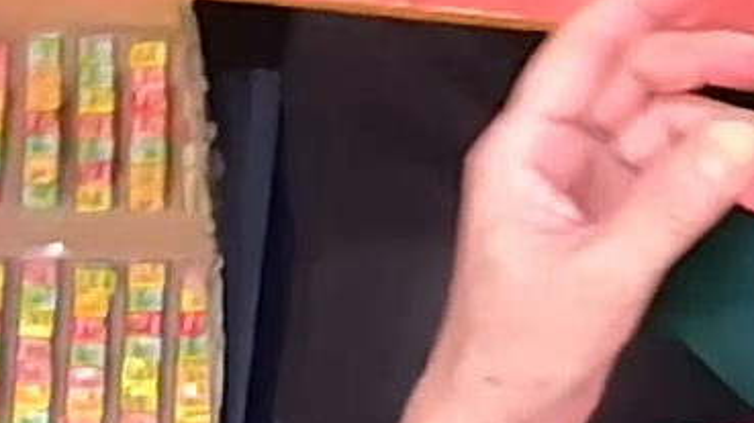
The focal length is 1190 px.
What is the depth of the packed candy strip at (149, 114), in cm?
83.3
